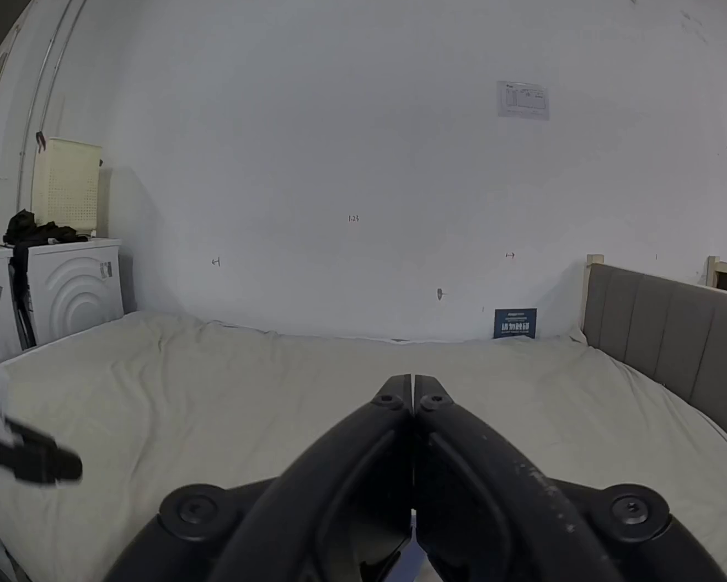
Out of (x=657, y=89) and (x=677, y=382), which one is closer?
(x=677, y=382)

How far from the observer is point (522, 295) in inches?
43.88

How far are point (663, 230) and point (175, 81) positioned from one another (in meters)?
2.52

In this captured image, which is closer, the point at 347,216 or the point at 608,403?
the point at 608,403

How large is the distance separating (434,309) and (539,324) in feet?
1.44

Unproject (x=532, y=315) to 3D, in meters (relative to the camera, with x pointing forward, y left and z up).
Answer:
(1.122, -0.661, -0.116)

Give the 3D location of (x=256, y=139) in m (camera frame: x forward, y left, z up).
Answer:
(1.191, 0.481, 0.619)

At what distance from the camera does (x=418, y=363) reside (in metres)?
0.96

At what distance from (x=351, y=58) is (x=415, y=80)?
296mm

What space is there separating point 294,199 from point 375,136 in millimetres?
405

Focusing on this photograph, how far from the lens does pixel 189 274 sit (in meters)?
1.37

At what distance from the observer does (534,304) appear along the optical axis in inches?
43.76

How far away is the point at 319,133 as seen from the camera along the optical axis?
1.14 m

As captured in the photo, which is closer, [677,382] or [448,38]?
[677,382]

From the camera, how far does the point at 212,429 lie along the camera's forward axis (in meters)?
0.59

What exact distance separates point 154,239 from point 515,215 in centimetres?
169.0

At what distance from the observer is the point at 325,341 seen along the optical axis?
116.0 centimetres

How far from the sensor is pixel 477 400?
706 mm

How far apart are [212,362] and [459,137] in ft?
3.83

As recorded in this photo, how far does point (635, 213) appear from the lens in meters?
0.95

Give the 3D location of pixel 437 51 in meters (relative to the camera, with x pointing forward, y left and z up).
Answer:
(0.980, -0.267, 0.962)
